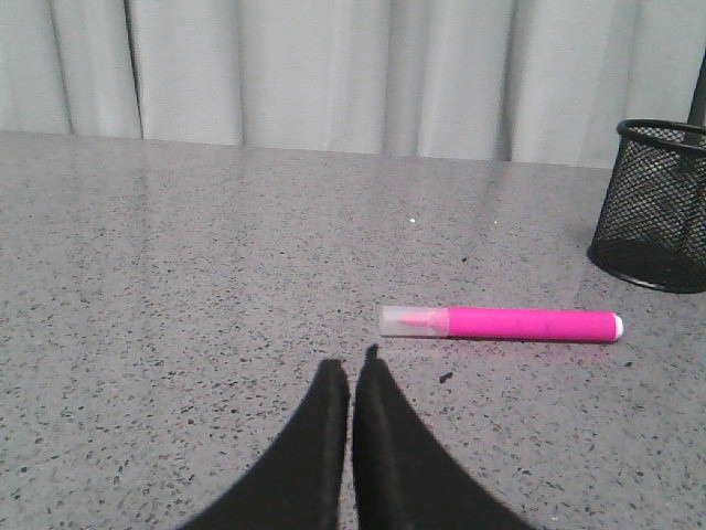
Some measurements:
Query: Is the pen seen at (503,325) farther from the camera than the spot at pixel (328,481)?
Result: Yes.
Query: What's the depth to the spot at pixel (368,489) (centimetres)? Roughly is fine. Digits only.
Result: 8
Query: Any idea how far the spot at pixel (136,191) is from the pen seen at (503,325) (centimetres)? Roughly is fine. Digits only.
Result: 32
